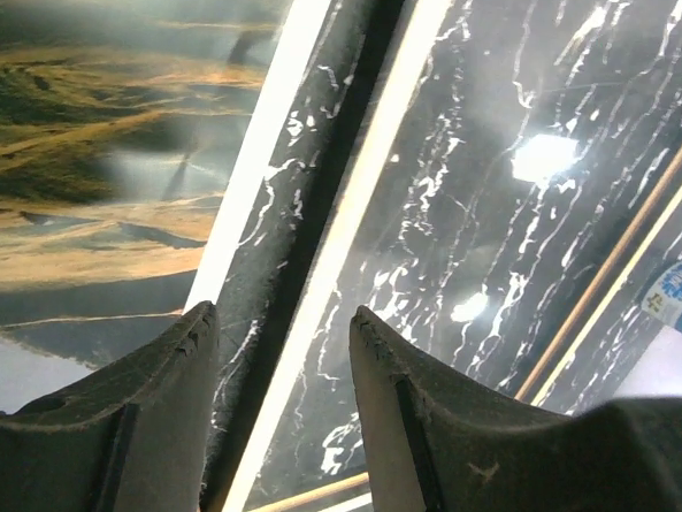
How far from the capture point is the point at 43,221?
15.3 centimetres

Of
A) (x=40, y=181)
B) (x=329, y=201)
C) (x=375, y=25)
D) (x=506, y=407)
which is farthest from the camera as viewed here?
(x=329, y=201)

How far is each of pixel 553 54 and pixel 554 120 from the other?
0.042m

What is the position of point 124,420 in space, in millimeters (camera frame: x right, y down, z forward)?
(-29, 22, 65)

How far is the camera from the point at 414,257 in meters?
0.290

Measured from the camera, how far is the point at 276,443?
31.4 cm

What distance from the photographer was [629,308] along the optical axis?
22.16 inches

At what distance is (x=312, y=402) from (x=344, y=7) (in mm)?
225

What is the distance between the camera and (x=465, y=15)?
0.216m

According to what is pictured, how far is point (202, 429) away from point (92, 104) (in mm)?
102

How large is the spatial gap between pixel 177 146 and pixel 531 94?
19.3 cm

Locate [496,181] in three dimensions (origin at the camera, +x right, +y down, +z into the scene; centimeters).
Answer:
(8.8, -4.3, 29.6)

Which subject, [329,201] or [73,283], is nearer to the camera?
[73,283]

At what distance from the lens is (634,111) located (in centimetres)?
34.1

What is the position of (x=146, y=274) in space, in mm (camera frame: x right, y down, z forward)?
(-76, 7, 188)

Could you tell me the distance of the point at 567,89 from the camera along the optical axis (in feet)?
0.939

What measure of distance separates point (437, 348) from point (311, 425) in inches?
4.22

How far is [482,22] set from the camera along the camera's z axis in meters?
0.224

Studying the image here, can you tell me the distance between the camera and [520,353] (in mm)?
459

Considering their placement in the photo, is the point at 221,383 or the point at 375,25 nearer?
the point at 375,25

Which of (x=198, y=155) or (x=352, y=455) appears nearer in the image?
(x=198, y=155)

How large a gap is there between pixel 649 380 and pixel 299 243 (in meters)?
0.704

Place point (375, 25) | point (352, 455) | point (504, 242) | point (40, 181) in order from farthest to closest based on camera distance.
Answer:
point (352, 455) > point (504, 242) > point (375, 25) > point (40, 181)
